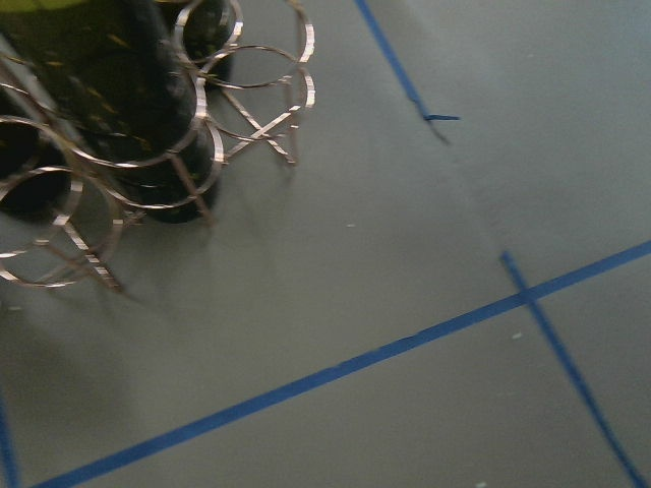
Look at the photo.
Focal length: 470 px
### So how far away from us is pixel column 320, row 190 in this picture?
38.7 cm.

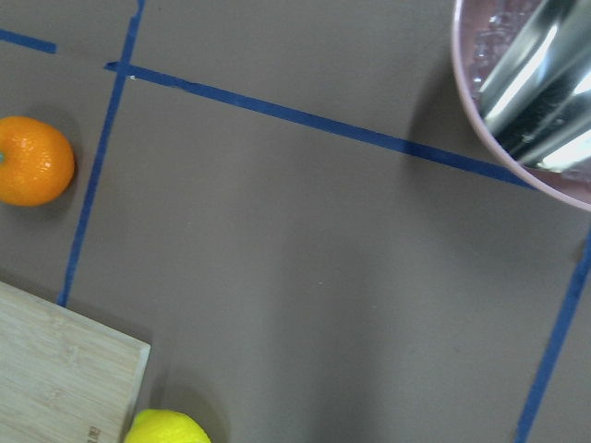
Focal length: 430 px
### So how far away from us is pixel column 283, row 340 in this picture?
36.2 cm.

